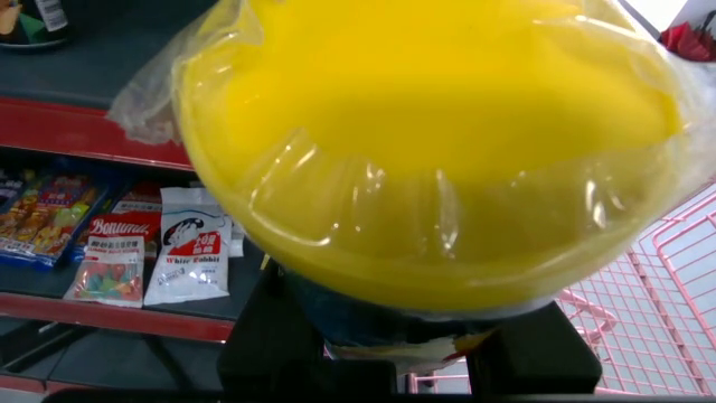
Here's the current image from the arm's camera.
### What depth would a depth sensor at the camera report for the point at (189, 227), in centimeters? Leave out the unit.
66.0

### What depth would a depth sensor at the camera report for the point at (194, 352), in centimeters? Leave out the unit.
93.6

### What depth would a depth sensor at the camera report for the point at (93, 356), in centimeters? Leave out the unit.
91.9

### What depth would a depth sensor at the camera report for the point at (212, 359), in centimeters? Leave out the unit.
93.2

